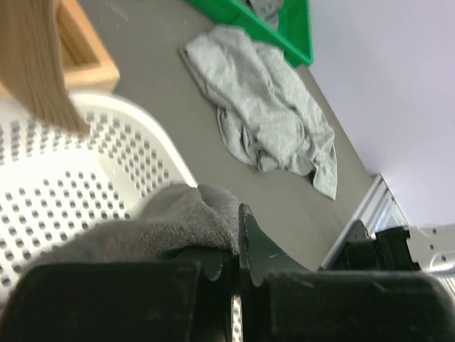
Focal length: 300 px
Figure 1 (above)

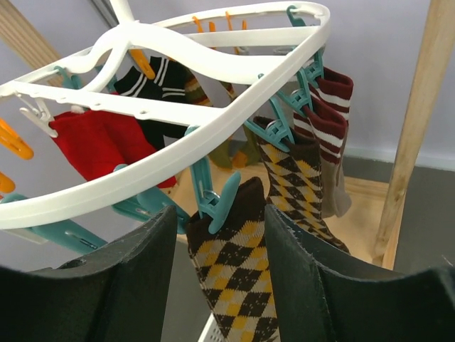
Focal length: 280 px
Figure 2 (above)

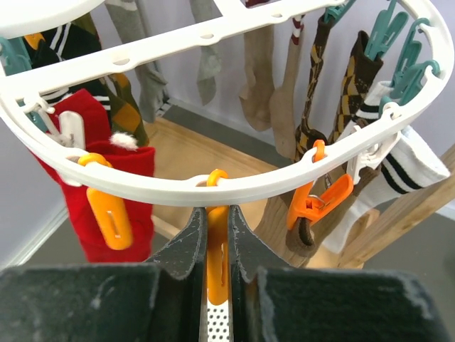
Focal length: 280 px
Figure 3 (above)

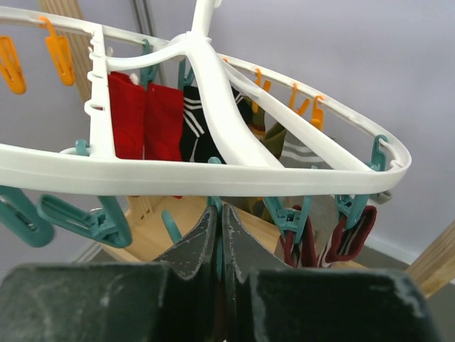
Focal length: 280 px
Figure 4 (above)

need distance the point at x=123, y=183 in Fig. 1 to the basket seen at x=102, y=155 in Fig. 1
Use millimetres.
About 38 millimetres, straight-line.
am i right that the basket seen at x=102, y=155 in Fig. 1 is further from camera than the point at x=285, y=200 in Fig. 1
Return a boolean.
false
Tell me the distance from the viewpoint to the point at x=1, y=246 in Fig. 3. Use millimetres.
That's 578 millimetres.
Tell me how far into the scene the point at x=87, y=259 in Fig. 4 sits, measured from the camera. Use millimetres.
Somewhere near 646 millimetres.
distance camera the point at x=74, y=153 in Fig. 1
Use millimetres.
It's roughly 310 millimetres from the lens.
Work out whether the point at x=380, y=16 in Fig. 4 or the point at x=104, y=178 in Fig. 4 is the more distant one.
The point at x=380, y=16 in Fig. 4 is farther.
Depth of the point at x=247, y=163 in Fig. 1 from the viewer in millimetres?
I'd estimate 479 millimetres.
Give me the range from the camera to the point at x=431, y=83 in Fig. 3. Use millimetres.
I'd say 171 millimetres.
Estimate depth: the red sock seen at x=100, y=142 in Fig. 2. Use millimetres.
405 millimetres, roughly.
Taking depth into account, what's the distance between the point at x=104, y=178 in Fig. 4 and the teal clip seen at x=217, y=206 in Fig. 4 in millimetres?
They're about 53 millimetres apart.
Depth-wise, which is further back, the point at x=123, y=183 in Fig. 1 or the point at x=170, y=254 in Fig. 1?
The point at x=123, y=183 in Fig. 1 is more distant.
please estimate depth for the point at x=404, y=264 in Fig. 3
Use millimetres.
Around 536 millimetres.
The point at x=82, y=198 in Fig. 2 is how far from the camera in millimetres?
132 millimetres or so.
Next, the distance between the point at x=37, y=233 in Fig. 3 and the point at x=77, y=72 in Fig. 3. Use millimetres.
Looks like 594 millimetres.
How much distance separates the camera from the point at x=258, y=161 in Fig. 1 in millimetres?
477 millimetres from the camera.
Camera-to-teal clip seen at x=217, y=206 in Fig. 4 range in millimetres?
Close to 137 millimetres.
